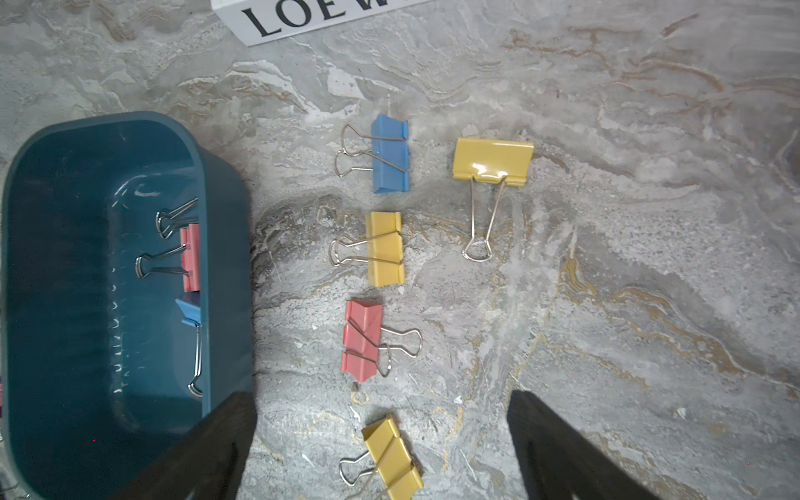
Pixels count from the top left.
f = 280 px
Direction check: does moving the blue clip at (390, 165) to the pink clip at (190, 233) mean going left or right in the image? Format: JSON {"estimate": "left"}
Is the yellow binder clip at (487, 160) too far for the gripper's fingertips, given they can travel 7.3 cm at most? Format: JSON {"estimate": true}
